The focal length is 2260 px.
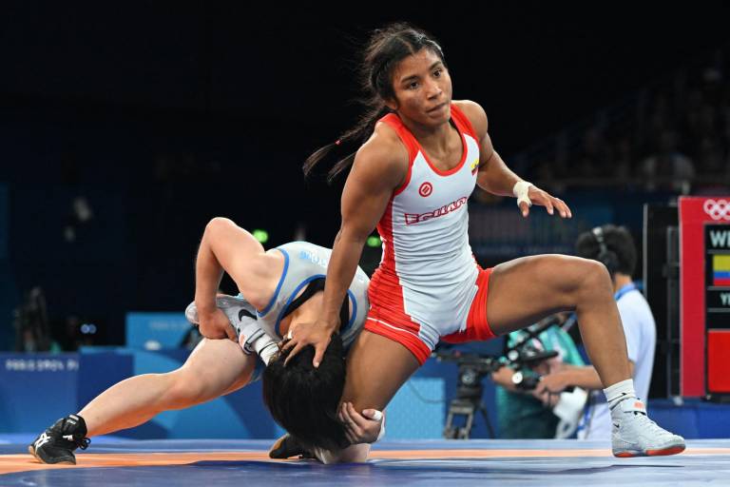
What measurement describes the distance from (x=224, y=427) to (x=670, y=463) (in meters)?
6.80

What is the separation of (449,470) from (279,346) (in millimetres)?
906

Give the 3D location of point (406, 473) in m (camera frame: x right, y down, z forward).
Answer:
(0.11, 0.62, 6.11)

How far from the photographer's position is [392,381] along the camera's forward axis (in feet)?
22.4

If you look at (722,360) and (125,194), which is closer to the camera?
(722,360)

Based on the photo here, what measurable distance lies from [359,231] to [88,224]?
67.1ft

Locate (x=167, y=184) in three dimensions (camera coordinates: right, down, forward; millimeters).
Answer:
(-2440, -735, 27922)

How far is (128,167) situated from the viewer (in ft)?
90.6

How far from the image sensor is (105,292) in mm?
26969

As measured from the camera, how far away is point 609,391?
6.66 metres

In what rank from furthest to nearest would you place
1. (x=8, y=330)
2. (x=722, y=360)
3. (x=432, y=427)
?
(x=8, y=330) > (x=432, y=427) > (x=722, y=360)

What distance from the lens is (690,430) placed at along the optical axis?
1105cm

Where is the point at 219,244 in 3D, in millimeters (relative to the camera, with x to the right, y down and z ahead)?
(-459, 4, 7094)

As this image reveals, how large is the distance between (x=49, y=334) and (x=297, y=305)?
56.1 ft

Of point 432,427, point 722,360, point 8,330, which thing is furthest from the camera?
point 8,330

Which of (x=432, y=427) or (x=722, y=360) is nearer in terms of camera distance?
(x=722, y=360)

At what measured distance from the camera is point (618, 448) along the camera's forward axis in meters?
6.54

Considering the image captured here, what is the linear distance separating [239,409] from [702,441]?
492 cm

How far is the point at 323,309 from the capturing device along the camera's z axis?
6.75m

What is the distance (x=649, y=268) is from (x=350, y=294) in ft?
13.7

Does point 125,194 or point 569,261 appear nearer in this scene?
point 569,261

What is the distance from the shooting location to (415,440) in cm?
971

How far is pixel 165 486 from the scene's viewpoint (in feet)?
17.4
